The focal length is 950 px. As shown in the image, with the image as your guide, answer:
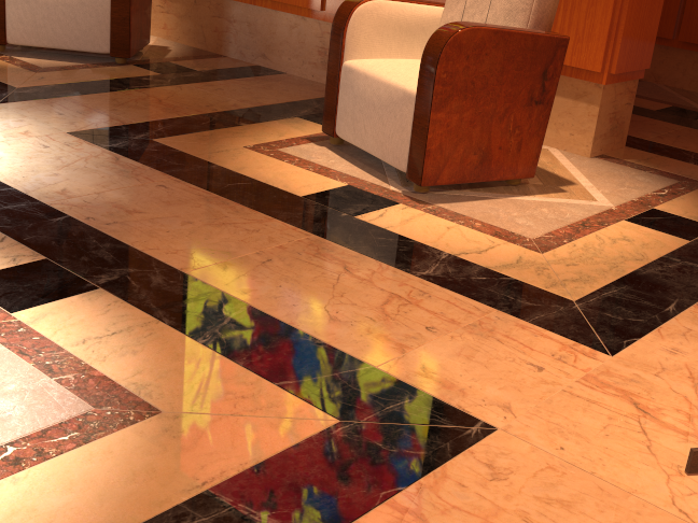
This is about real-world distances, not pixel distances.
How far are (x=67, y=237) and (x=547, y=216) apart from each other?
62.4 inches

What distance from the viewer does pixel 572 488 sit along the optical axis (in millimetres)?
1766

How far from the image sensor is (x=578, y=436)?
1938 mm

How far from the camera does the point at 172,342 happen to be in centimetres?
214

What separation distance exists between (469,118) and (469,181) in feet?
0.77

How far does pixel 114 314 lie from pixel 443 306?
32.5 inches

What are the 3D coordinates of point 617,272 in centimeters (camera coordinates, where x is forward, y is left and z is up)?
(283, -80, -3)

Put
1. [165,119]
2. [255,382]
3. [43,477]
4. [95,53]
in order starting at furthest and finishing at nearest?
[95,53] → [165,119] → [255,382] → [43,477]

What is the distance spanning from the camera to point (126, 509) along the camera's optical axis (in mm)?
1586

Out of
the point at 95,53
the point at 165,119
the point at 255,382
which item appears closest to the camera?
the point at 255,382

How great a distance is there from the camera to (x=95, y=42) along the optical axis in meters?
4.87

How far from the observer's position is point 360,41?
3.67 m

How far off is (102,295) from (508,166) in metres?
1.69

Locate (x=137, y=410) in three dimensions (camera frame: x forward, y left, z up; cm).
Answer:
(187, 41, -29)

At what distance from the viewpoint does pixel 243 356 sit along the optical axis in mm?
2116

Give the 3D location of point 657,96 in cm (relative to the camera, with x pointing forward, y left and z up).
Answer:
(564, -183, 98)

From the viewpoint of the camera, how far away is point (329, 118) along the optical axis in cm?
381

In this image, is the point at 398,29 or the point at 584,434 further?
the point at 398,29

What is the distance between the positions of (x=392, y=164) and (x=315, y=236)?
2.29 ft

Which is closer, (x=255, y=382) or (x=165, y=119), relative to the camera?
(x=255, y=382)

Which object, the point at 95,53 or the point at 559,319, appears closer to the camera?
the point at 559,319

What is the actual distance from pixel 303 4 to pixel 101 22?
3.37 feet

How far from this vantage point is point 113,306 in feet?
7.50
